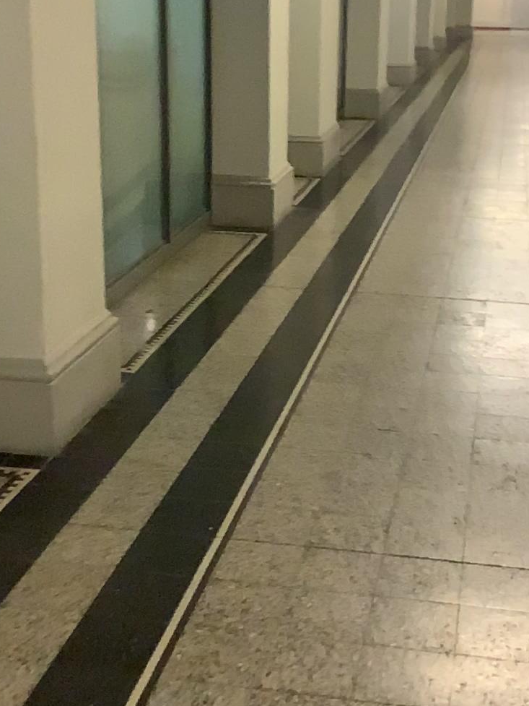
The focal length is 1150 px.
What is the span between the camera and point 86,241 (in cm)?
376

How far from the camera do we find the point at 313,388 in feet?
13.4

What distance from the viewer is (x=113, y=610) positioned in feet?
8.91

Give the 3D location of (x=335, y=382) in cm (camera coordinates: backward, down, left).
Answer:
(-414, 11, -25)

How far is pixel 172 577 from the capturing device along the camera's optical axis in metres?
2.87

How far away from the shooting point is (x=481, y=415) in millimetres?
3875

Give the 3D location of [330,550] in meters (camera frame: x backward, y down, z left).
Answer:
(-3.00, 0.51, -0.17)

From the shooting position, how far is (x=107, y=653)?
255cm

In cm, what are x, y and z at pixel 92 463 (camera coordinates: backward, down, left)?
(-350, 33, 51)

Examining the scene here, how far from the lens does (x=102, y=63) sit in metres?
3.69

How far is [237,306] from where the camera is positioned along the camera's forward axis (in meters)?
4.93

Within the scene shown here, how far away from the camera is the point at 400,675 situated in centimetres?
248
